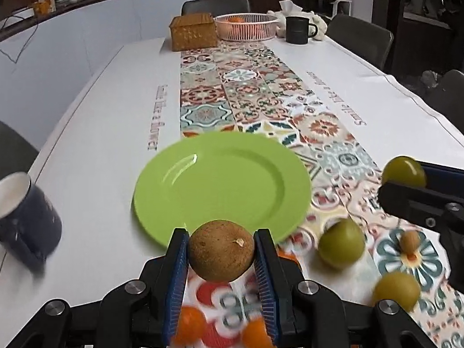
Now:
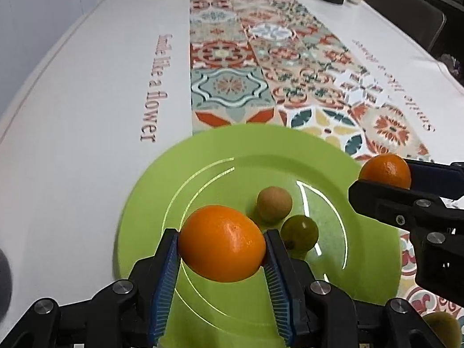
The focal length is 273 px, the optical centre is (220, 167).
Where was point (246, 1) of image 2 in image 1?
[225, 53]
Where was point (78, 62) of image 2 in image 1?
[100, 107]
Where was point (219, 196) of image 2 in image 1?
[194, 171]
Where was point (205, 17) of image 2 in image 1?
[192, 70]
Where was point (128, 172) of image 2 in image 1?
[140, 166]
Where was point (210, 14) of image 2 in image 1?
[195, 67]
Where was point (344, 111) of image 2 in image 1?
[285, 121]
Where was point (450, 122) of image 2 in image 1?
[384, 117]
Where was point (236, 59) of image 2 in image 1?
[212, 98]
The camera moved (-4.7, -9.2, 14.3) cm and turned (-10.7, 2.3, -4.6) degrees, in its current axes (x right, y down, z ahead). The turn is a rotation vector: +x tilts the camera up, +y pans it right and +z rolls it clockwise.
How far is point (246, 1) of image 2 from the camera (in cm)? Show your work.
Same point in image 1: (225, 53)
Lens distortion: too large to triangulate
Estimated depth ≈ 59.7 cm
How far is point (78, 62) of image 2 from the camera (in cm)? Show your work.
Same point in image 1: (100, 107)
Lens distortion: too large to triangulate
Estimated depth ≈ 39.7 cm
